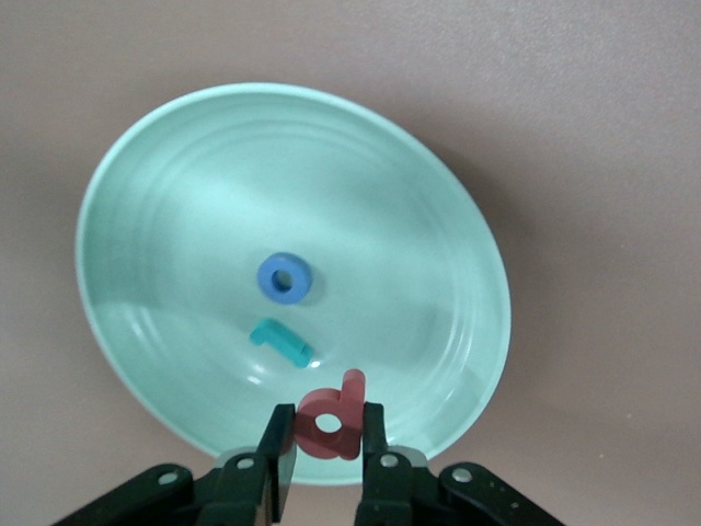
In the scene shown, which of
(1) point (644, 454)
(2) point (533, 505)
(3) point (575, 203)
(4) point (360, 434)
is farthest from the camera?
(1) point (644, 454)

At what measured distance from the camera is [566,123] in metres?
0.16

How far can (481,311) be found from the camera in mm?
177

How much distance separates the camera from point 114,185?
0.594 ft

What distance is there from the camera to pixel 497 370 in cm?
17.6

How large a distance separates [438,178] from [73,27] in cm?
16.7

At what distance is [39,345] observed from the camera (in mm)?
259

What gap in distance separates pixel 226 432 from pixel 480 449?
14.0 cm

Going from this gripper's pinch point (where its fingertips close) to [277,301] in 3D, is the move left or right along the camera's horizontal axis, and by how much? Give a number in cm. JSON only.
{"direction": "left", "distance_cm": 2.6}

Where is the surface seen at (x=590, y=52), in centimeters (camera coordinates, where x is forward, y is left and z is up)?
(15.1, -8.5, 7.7)

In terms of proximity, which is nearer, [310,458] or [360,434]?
[360,434]

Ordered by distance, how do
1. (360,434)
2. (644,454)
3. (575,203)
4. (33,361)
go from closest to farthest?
(360,434)
(575,203)
(644,454)
(33,361)

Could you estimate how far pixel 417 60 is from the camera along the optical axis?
0.531 ft

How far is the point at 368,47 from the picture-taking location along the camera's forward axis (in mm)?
163

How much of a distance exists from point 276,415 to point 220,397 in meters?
0.10

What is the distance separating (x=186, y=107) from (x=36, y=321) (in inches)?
7.14

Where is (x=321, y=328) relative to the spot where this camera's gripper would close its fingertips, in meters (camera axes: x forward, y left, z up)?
(0.047, 0.006, 0.032)

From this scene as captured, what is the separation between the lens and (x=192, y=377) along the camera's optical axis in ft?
0.76

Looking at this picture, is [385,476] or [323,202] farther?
[323,202]

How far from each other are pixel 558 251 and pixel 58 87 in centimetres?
23.4

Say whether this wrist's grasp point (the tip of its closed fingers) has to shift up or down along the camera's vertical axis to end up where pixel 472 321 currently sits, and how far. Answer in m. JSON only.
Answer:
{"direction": "up", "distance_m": 0.039}

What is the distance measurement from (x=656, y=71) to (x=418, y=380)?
0.517ft

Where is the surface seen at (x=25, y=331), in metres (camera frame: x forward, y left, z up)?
(0.256, 0.200, -0.039)

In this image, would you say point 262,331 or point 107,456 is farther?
point 107,456

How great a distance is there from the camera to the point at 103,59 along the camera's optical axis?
7.20 inches

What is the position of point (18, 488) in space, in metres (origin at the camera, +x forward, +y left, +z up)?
(0.323, 0.257, -0.168)

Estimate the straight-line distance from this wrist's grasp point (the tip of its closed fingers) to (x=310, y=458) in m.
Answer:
0.07
